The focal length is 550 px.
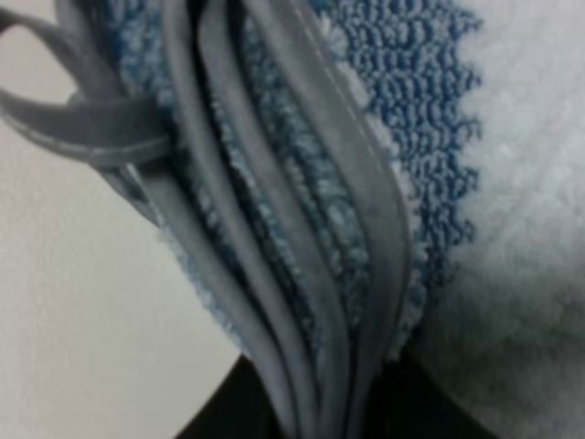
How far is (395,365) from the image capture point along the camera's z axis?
9.8 centimetres

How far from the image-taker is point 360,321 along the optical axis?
0.090 metres

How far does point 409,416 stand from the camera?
0.083m

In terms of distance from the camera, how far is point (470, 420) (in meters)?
0.083

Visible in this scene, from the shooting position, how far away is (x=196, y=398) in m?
0.123

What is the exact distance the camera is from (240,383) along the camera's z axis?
9.3 cm

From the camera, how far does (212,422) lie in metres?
0.083
